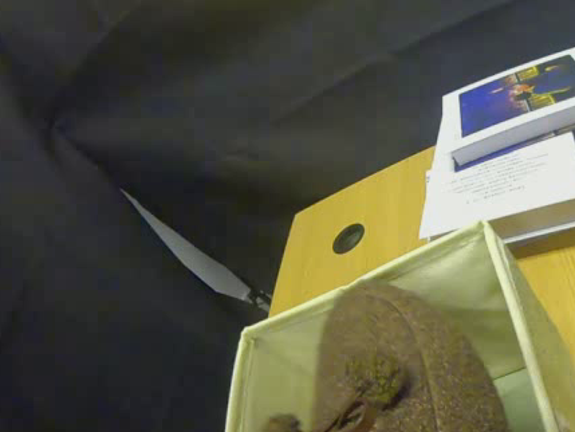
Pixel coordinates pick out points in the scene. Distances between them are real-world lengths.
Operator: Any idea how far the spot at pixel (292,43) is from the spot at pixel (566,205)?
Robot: About 52.5 cm.
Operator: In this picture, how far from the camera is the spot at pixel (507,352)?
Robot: About 26.2 cm.
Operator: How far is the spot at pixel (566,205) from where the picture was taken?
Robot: About 30.6 cm.
